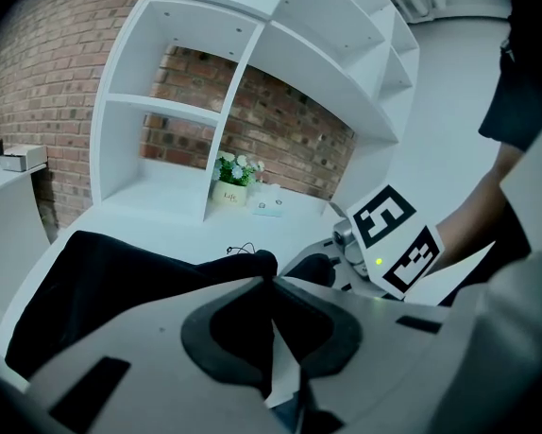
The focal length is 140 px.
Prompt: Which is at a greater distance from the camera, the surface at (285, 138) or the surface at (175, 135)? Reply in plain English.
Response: Between the surface at (285, 138) and the surface at (175, 135), the one lying at greater depth is the surface at (285, 138).

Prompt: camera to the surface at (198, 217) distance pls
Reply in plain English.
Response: The camera is separated from the surface at (198, 217) by 33.6 centimetres.

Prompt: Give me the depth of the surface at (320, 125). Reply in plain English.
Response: The camera is separated from the surface at (320, 125) by 62.7 centimetres.

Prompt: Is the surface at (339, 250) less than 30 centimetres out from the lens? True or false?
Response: True

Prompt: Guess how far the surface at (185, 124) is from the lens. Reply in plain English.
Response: In this image, the depth of the surface at (185, 124) is roughly 43.1 centimetres.

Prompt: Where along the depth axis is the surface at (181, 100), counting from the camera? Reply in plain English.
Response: The scene depth at the surface at (181, 100) is 37.9 centimetres.

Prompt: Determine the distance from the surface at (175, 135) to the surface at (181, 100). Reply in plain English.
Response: The real-world distance between the surface at (175, 135) and the surface at (181, 100) is approximately 13.8 centimetres.

